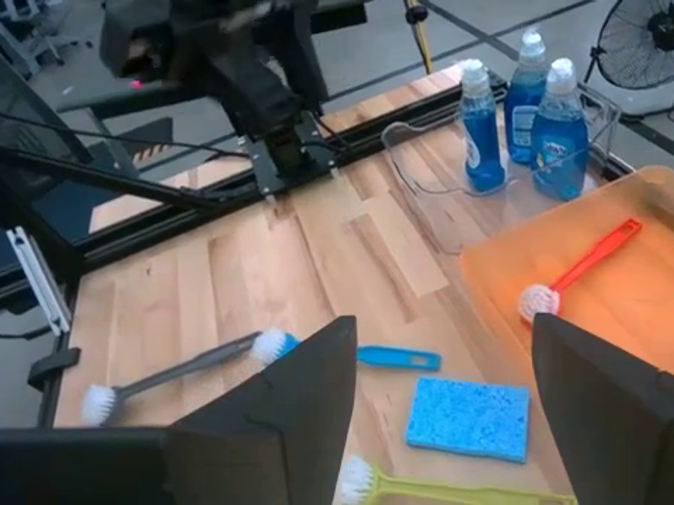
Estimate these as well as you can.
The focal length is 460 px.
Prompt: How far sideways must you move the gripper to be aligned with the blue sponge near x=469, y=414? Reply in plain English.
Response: I need to move sideways to line up with the blue sponge near x=469, y=414, and the move is 4.7 cm right.

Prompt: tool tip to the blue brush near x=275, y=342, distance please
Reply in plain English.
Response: Straight-line range from the fingertips to the blue brush near x=275, y=342: 40.2 cm.

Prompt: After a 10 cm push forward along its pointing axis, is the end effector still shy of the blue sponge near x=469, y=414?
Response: Yes.

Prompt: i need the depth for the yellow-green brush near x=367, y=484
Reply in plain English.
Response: Relative to the camera, the yellow-green brush near x=367, y=484 sits at a depth of 36.2 cm.

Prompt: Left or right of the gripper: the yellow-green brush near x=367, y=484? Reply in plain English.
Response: The yellow-green brush near x=367, y=484 lies to the gripper's left.

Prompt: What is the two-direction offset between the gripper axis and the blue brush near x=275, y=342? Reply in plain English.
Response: The alignment correction needed for the blue brush near x=275, y=342 in the end effector's frame is 14.6 cm left and 19.8 cm down.

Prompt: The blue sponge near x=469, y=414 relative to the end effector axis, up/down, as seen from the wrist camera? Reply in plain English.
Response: To line the gripper up with the blue sponge near x=469, y=414 in its own frame, it must move 21.7 cm down.

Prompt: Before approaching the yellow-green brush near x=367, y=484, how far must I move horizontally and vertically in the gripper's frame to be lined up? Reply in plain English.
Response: To center the yellow-green brush near x=367, y=484 on the tool axis, the gripper moves 4.1 cm left and 24.2 cm down.

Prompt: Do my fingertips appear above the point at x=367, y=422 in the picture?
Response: Yes.

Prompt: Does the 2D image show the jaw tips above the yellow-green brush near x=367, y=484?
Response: Yes.

